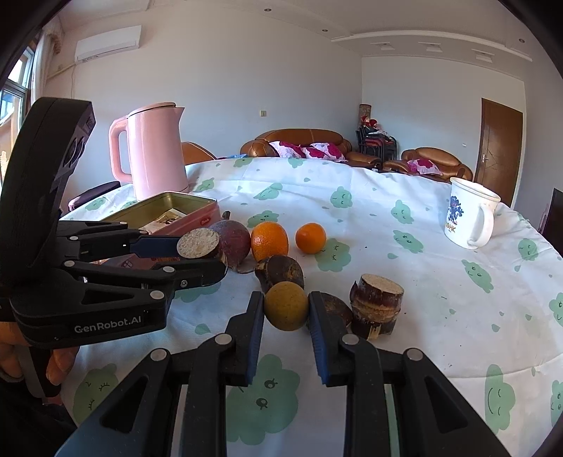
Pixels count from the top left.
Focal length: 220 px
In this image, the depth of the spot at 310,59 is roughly 262 centimetres.
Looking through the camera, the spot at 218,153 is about 249 centimetres away.
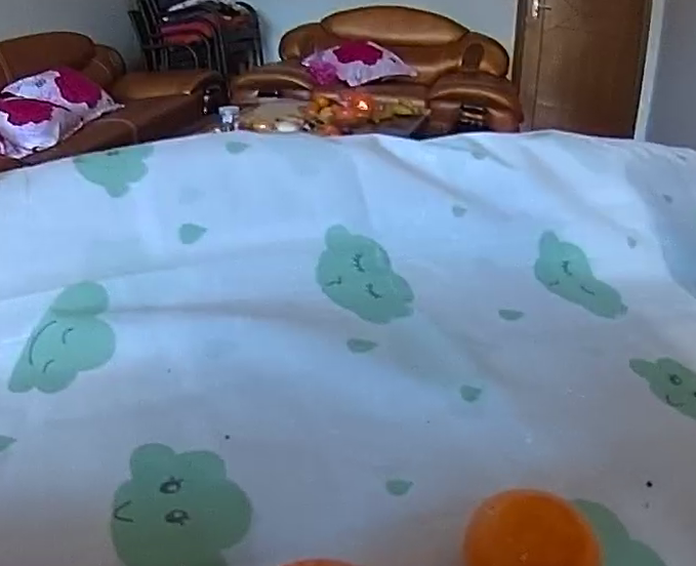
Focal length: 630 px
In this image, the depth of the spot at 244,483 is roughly 19 centimetres.
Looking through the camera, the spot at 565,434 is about 21 centimetres away.
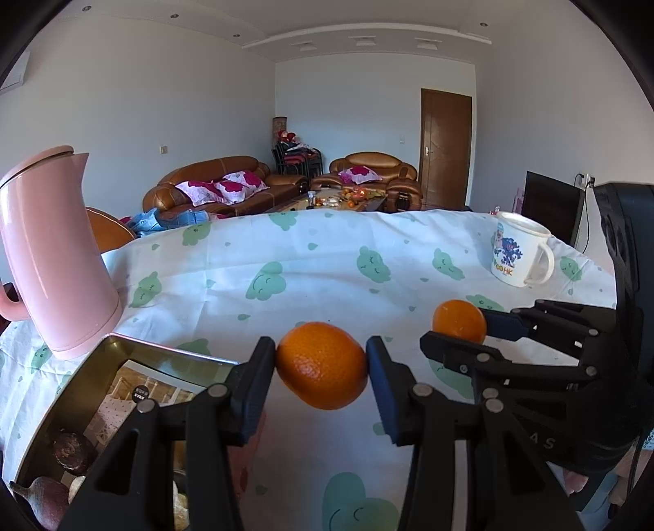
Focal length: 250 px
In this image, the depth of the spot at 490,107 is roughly 226 centimetres.
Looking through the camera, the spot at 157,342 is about 21 centimetres away.
